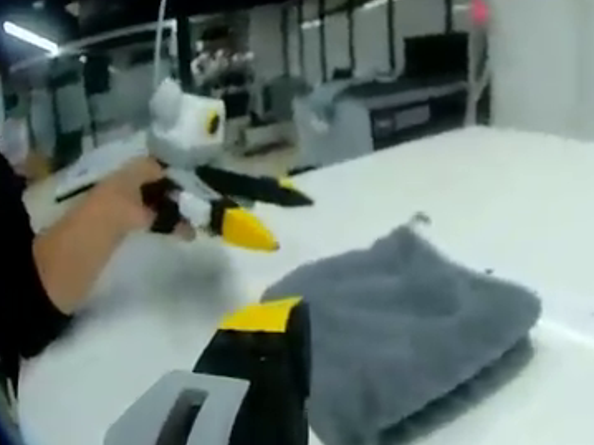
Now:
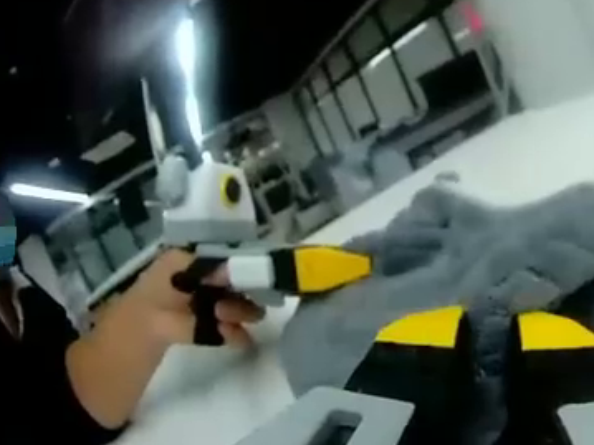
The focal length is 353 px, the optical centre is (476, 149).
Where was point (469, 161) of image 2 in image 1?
[428, 164]
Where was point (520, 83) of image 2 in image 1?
[497, 84]
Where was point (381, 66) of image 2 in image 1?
[374, 12]
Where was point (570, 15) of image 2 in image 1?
[568, 38]
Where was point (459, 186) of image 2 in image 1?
[413, 186]
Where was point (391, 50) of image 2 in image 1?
out of view
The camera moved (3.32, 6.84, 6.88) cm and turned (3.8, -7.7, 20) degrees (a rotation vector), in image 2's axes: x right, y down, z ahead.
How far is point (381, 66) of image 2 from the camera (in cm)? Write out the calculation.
Same point in image 1: (374, 12)
Lens distortion: too large to triangulate
Depth by eye ~ 459.8 cm
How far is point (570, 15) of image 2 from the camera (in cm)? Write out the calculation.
Same point in image 1: (568, 38)
Lens distortion: too large to triangulate
Depth by eye ~ 241.1 cm
